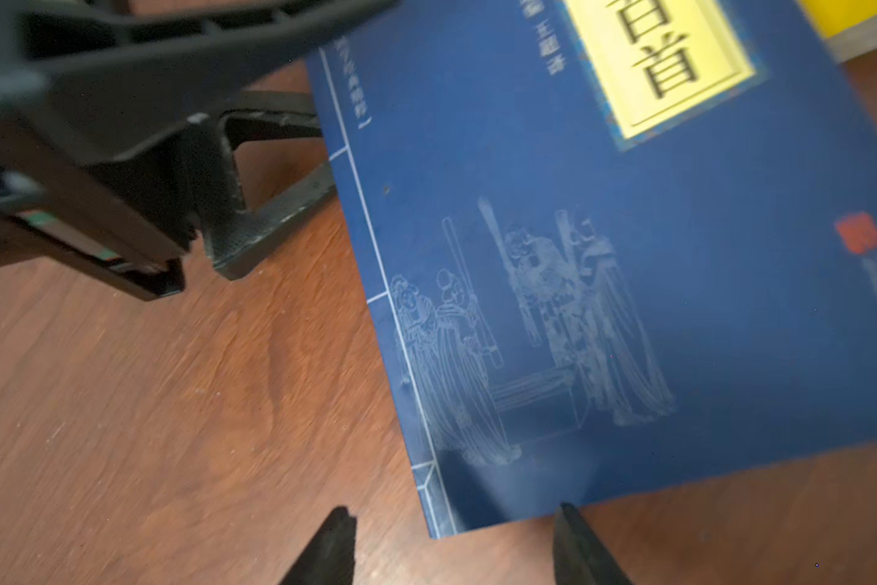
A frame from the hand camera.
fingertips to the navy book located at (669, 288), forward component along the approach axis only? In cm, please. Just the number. 2.5
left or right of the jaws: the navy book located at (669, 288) right
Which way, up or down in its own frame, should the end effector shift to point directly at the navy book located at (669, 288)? up
